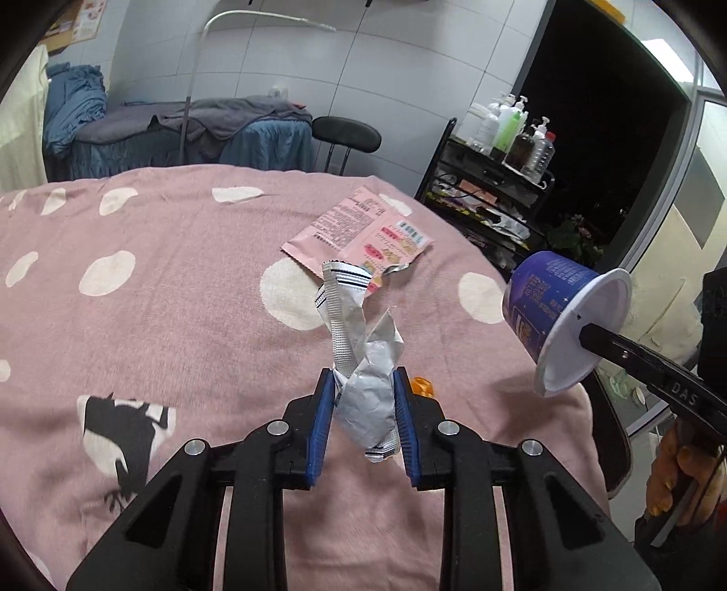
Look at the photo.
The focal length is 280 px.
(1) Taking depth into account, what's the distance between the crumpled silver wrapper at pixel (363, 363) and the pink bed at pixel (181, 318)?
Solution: 14.9cm
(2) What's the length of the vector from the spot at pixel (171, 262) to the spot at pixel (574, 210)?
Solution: 295.4cm
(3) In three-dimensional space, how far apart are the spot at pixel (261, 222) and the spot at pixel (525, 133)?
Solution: 85.3cm
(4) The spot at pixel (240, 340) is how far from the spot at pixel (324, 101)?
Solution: 131.9cm
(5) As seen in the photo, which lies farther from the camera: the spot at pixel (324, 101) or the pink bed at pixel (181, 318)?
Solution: the spot at pixel (324, 101)
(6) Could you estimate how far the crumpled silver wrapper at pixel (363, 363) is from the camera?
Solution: 10.9cm
